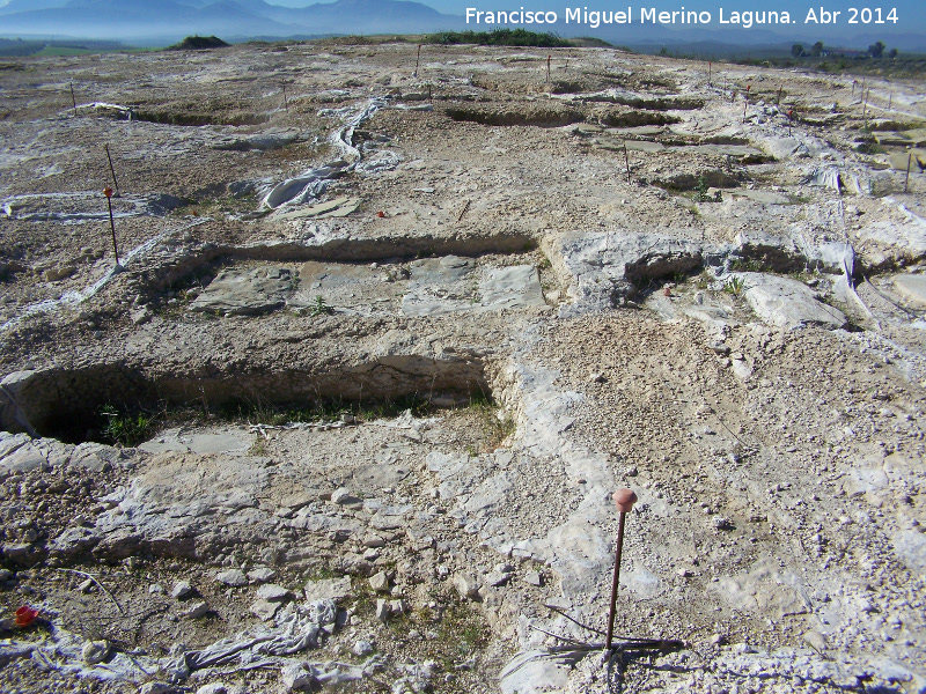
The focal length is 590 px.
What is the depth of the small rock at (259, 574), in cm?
284.4
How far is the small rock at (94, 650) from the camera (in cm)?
244.5
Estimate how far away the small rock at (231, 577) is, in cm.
284.0
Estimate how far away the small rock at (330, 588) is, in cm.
277.0
